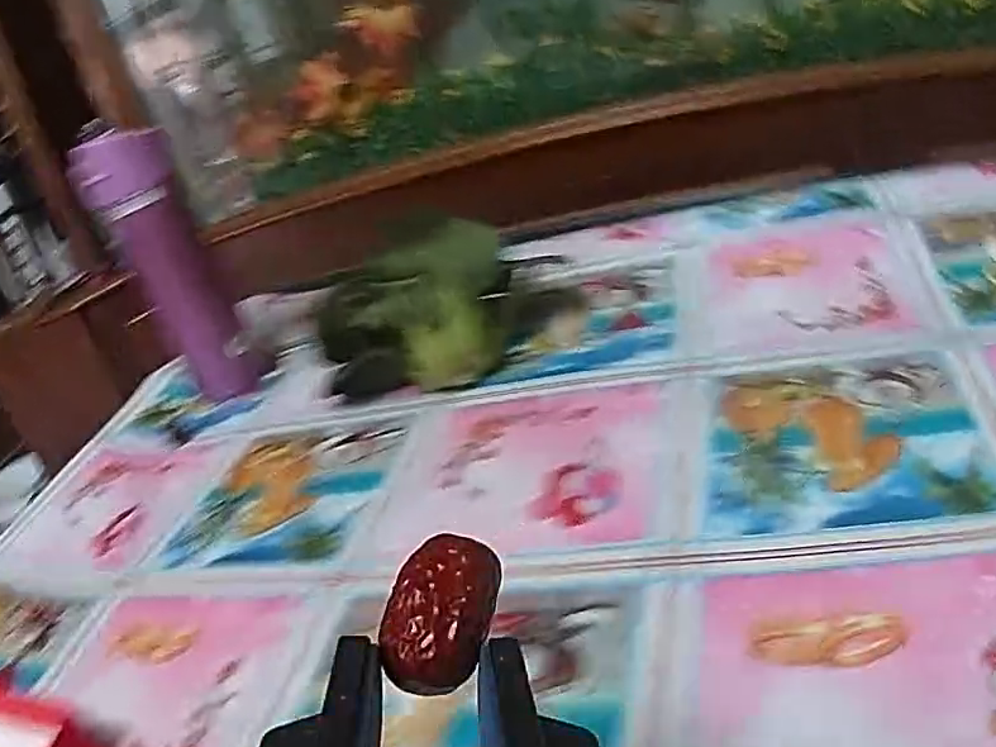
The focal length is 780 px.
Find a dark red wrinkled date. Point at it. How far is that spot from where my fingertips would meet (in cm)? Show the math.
Where the fingertips would meet: at (433, 672), depth ≈ 12.9 cm
Dark red wrinkled date: at (447, 586), depth ≈ 12.1 cm
Ahead = object depth - fingertip depth = 12.1 - 12.9 = -0.8 cm
Right of the fingertips ≈ 0.2 cm
Down from the fingertips ≈ -1.6 cm
Distance = √(ahead² + right² + down²) = √((-0.8)² + 0.2² + (-1.6)²) = 1.8 cm
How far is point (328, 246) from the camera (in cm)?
139.3
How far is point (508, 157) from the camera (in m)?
1.209
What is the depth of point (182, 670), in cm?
32.3
